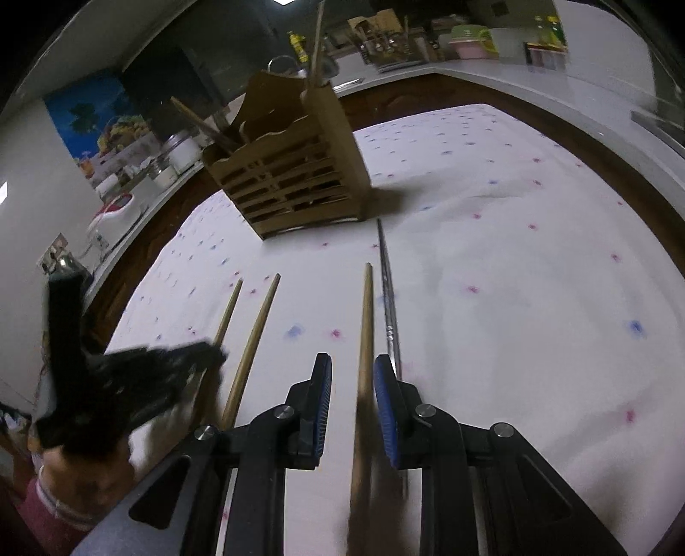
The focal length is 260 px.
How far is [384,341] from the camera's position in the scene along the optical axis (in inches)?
6.37

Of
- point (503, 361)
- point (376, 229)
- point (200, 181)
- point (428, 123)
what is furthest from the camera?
point (200, 181)

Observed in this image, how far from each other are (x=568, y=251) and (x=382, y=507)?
0.200 metres

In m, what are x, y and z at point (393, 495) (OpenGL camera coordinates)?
(0.022, -0.100, -0.101)

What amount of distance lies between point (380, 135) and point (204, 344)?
1.436 ft

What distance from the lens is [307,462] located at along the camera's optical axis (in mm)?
67

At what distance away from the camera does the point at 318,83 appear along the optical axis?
18.4cm

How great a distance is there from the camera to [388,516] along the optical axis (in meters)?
0.094

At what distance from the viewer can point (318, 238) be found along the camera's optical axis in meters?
0.266

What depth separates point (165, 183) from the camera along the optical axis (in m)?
1.300

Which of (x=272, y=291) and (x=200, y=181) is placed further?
(x=200, y=181)

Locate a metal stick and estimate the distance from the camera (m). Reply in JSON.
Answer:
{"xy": [389, 299], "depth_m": 0.181}

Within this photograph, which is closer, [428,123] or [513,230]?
[513,230]

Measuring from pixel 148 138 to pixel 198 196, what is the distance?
3.787 feet

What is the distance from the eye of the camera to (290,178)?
0.775ft

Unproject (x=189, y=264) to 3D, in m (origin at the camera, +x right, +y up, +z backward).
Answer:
(-0.260, 0.047, -0.377)

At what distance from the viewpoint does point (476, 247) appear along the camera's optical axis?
0.177 meters

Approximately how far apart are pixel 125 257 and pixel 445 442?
130.4 cm
